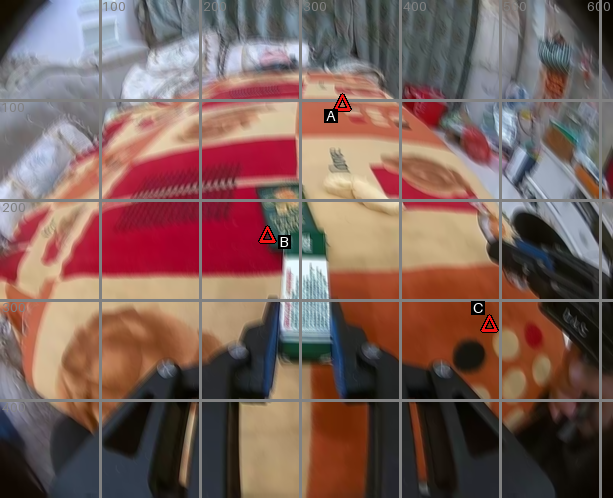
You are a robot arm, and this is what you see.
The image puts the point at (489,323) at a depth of 15.7 centimetres.
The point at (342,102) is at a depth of 51.0 centimetres.
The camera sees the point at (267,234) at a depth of 20.9 centimetres.
